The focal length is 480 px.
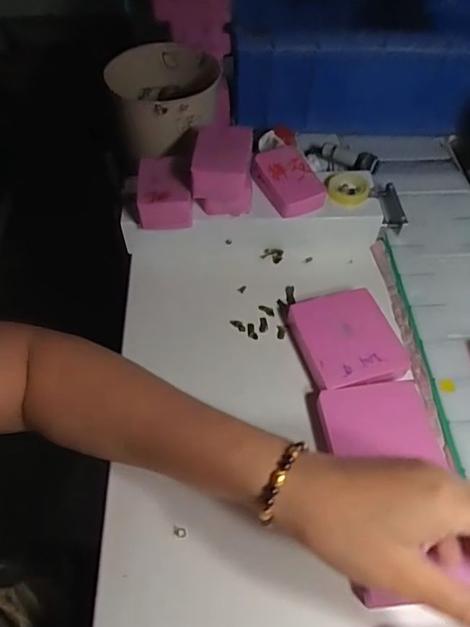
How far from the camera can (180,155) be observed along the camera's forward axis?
1.578 ft

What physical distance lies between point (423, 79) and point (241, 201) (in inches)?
11.28

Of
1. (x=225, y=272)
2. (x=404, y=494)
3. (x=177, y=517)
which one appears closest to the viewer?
(x=404, y=494)

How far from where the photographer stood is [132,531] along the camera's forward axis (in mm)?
338

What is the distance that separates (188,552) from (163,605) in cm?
3.5

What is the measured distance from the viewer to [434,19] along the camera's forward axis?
50.1cm

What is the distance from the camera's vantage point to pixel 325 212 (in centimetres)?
47.0

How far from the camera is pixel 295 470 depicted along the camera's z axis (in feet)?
0.858

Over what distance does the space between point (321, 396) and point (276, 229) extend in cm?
17.8

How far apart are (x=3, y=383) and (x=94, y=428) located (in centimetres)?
6.3

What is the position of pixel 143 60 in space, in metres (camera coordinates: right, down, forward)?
(-0.101, -0.278, 0.529)

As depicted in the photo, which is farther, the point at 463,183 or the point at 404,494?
the point at 463,183

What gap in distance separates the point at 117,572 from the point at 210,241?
30.5 centimetres

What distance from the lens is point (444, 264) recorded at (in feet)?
1.560

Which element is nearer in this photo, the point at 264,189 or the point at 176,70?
the point at 264,189

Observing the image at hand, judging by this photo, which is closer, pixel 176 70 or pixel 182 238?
pixel 182 238

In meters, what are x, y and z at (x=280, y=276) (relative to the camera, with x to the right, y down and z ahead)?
(0.048, -0.039, 0.510)

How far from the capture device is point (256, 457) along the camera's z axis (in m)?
0.266

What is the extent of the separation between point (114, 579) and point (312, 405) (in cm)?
19.4

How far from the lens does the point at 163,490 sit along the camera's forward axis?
1.156 feet

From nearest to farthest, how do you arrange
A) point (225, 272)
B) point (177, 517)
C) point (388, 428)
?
point (177, 517), point (388, 428), point (225, 272)

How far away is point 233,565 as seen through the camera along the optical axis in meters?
0.332

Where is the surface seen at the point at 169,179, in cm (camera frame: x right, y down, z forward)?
(-6.3, -12.7, 45.7)
